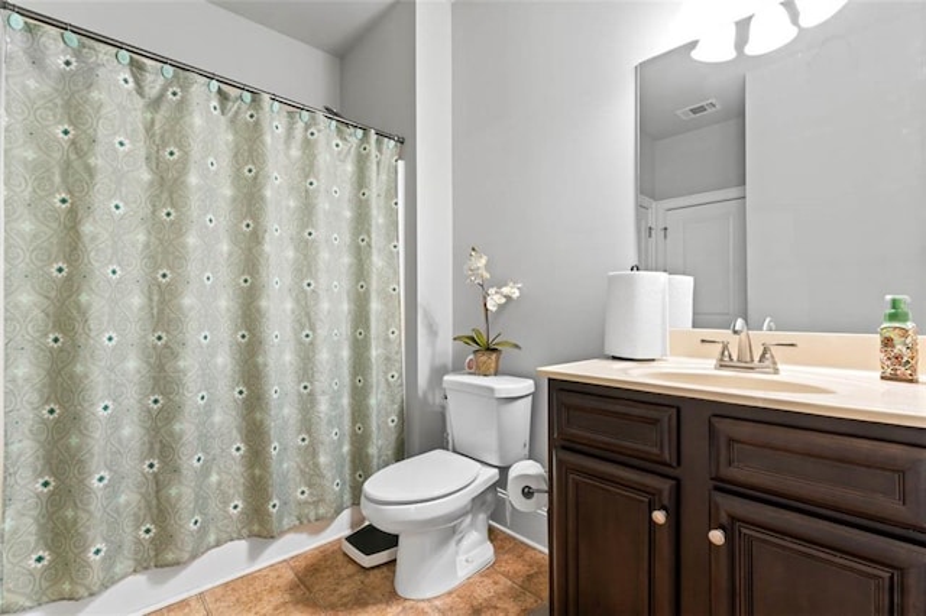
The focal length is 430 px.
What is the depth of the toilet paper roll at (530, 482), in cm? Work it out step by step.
Opposite edges: (527, 459), (527, 512)
True size ≈ 19.8 cm
Size in the image = 512 − 459 = 53 px
Distance = focal length × true size / size in the image = 430 × 19.8 / 53 = 160.6 cm
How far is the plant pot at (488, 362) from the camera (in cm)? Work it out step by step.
Opposite edges: (472, 359), (500, 359)
True size ≈ 12.3 cm
Size in the image = 500 − 472 = 28 px
Distance = focal length × true size / size in the image = 430 × 12.3 / 28 = 188.9 cm
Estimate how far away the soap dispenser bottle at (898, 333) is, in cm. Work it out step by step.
Opposite edges: (897, 294), (899, 382)
True size ≈ 20.1 cm
Size in the image = √((899 − 897)² + (382 − 294)²) = 88 px
Distance = focal length × true size / size in the image = 430 × 20.1 / 88 = 98.2 cm
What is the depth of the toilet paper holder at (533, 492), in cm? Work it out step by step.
Opposite edges: (521, 489), (548, 494)
True size ≈ 10.1 cm
Size in the image = √((548 − 521)² + (494 − 489)²) = 27 px
Distance = focal length × true size / size in the image = 430 × 10.1 / 27 = 160.9 cm
